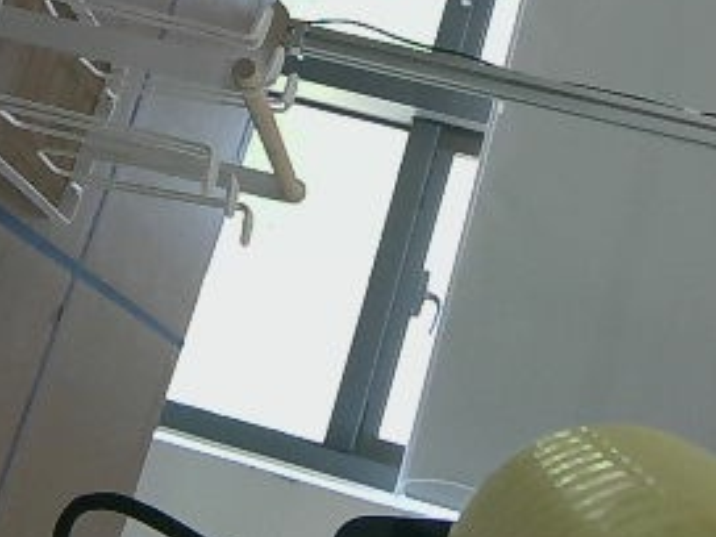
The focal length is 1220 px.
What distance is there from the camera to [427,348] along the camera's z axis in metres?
2.795

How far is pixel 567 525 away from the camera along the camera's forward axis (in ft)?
1.058

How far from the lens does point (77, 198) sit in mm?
938

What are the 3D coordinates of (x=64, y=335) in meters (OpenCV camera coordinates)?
(-0.238, 0.054, 1.008)

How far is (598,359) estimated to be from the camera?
2.591 m

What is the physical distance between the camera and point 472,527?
361mm

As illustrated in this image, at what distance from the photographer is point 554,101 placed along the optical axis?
4.597 ft

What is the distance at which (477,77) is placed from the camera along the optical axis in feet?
4.611

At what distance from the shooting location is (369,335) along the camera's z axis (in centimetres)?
281.9

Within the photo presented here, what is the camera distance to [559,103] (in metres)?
1.402
